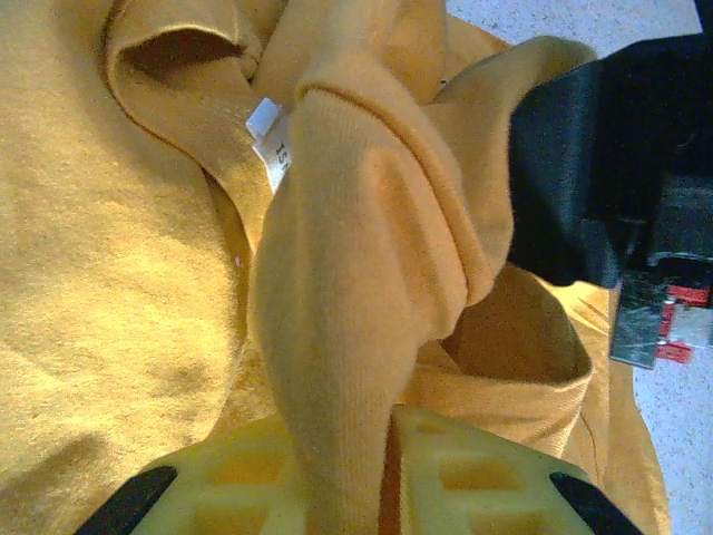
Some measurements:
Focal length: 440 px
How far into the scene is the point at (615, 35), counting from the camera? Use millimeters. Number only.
385
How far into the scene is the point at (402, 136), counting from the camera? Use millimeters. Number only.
69
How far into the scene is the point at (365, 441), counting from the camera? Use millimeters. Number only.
62
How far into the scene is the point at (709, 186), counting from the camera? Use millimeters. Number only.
79
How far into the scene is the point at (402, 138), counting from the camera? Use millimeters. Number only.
70
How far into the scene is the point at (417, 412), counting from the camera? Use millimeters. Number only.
83
